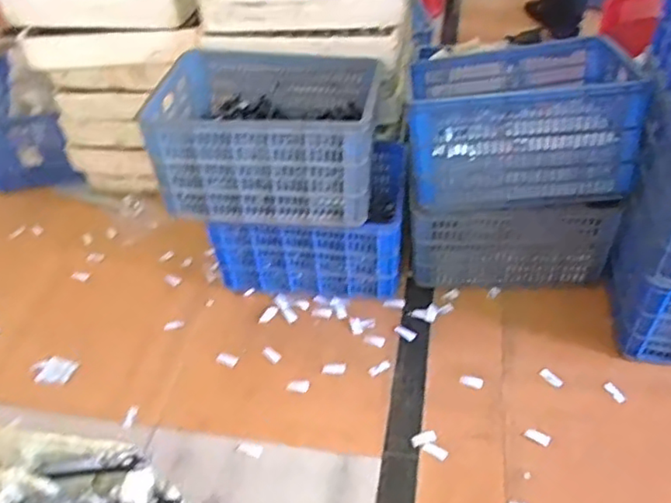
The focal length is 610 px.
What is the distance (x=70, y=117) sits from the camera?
1.647 meters

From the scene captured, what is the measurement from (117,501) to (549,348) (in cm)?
95.4

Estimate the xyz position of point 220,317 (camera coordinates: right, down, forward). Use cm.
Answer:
(-27.9, 15.9, 148.4)

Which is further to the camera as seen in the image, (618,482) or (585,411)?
(585,411)

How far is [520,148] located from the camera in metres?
1.242

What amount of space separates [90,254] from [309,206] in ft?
2.294

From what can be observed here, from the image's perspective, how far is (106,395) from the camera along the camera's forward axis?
135.7 cm

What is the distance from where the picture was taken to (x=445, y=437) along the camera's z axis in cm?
122.9

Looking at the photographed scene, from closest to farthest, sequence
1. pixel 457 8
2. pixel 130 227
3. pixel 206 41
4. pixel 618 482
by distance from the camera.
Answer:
pixel 618 482 → pixel 206 41 → pixel 130 227 → pixel 457 8

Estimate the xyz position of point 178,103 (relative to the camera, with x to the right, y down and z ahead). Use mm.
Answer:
(-365, -343, 1421)

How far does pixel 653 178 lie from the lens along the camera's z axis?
120.5 cm

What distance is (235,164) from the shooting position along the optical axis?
1.239 m

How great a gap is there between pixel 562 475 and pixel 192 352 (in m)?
0.823

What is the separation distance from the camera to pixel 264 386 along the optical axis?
1.372m

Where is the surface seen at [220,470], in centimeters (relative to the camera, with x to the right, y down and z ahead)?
(-22.8, 43.3, 121.0)

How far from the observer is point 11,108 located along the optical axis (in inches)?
72.87

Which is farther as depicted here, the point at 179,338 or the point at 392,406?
the point at 179,338

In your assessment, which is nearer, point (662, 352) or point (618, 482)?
point (618, 482)

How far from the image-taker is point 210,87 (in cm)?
145.5

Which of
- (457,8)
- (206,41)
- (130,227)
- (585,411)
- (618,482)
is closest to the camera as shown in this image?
(618,482)

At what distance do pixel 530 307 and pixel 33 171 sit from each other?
1451mm

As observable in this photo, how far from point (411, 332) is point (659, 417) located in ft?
1.740

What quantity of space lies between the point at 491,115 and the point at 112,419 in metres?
1.023
